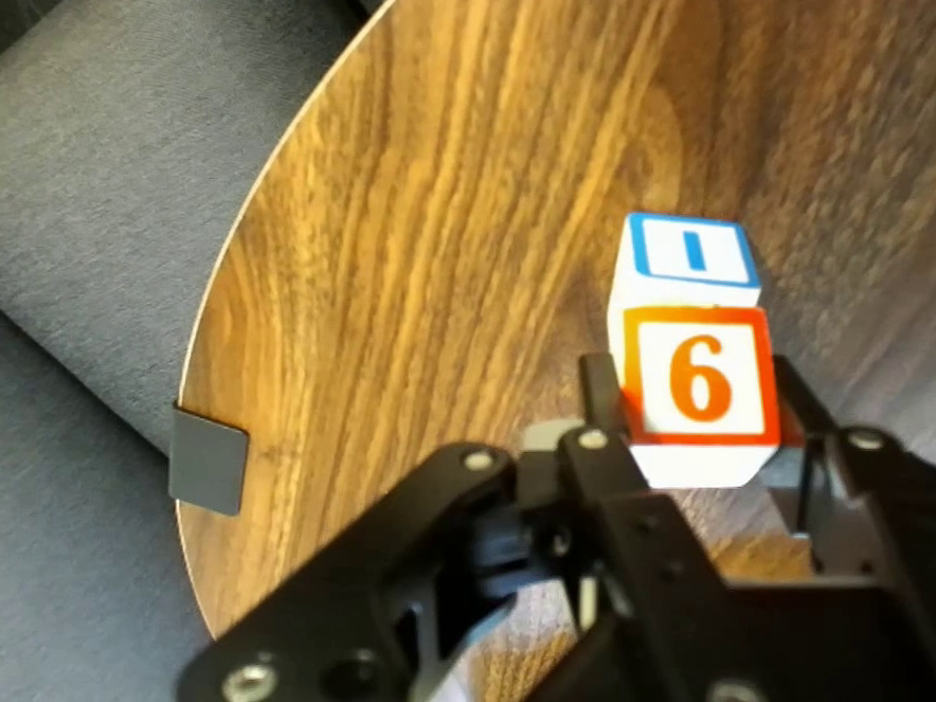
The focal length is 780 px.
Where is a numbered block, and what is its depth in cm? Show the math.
Location: (701, 398)
Edges: (700, 307), (700, 486)
Size in the image = 486 − 307 = 179 px
Actual size ≈ 3.7 cm
Distance from the camera = focal length × actual size ÷ size in the image = 780 × 3.7 ÷ 179 = 16.1 cm
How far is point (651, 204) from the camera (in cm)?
19.6
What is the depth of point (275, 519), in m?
0.300
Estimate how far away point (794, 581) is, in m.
0.097
